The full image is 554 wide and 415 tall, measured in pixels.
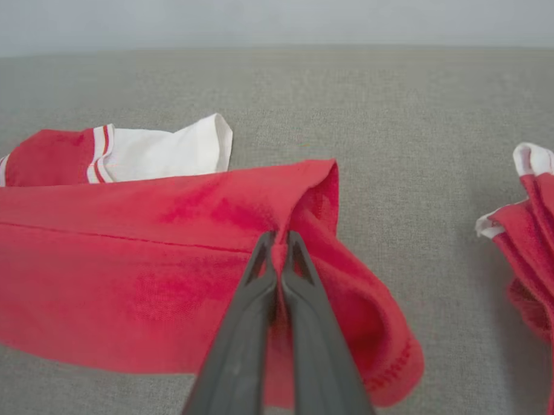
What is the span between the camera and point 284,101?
0.272 m

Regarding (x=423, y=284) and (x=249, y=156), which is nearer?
(x=423, y=284)

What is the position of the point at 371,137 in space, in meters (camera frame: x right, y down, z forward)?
(0.077, -0.057, 0.238)

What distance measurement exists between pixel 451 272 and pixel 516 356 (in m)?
0.056

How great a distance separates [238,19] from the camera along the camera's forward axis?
456mm

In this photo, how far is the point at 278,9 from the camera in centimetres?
43.2

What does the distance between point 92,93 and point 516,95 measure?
415mm

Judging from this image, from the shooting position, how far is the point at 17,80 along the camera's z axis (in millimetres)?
357

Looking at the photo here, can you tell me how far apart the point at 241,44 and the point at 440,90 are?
1.140ft

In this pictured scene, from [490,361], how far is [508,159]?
0.487 ft

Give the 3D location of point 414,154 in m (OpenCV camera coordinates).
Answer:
(0.107, -0.042, 0.226)

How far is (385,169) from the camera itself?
0.726ft

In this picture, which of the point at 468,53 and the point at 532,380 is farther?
the point at 468,53

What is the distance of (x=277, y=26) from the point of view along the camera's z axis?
455 millimetres

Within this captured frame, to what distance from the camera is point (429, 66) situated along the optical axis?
0.926ft

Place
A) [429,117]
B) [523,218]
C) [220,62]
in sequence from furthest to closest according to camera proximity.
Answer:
[220,62] > [429,117] > [523,218]

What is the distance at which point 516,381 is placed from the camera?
15.4 centimetres
